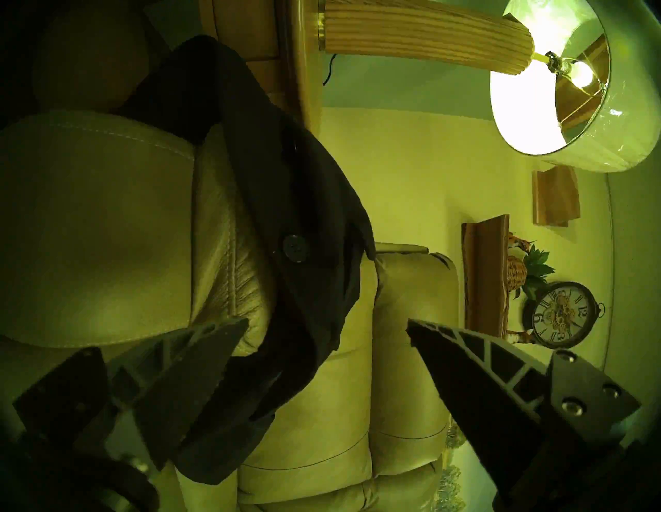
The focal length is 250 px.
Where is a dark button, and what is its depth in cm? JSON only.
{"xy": [294, 248], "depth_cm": 17.6}
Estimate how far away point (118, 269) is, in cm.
12.7
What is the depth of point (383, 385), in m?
0.683
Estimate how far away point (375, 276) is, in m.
0.689
